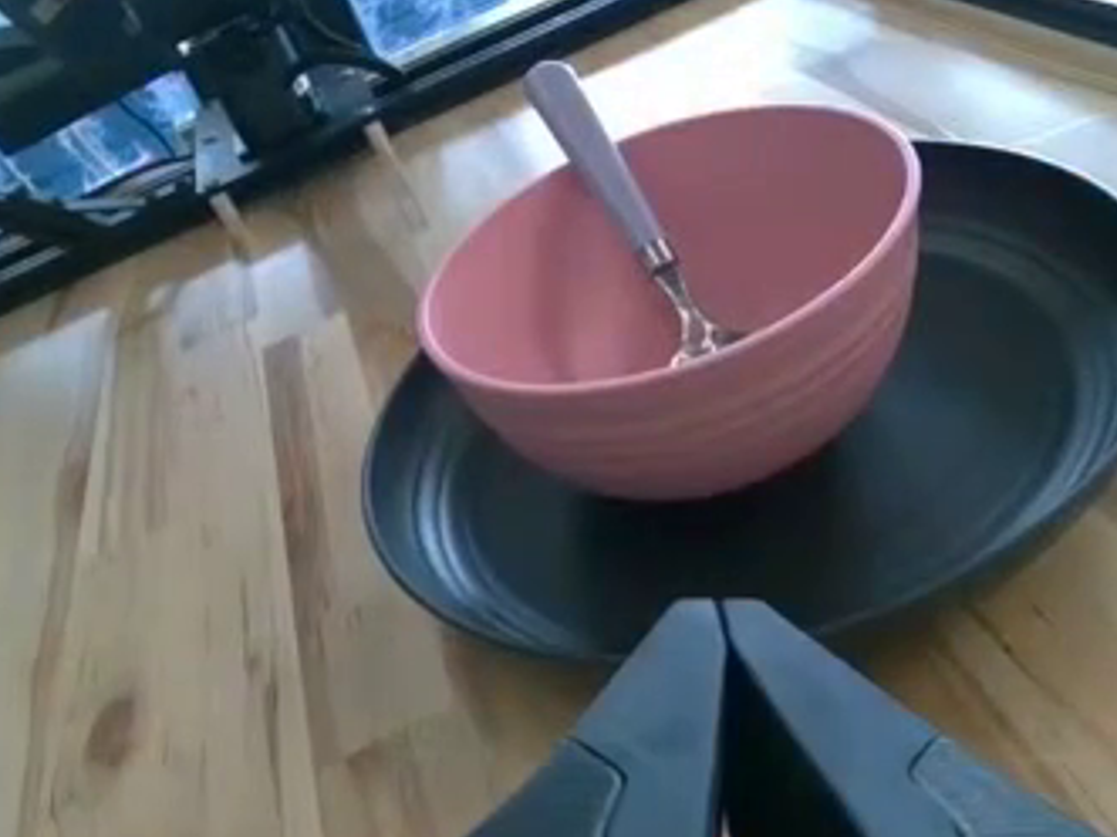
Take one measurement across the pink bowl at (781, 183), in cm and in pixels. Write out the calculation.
True span ≈ 12.6 cm
Edges: (470, 404), (917, 213)
Apparent span = √((917 - 470)² + (404 - 213)²) = 486 px
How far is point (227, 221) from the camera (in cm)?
69.1
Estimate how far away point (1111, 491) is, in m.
0.296
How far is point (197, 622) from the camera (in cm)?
38.3
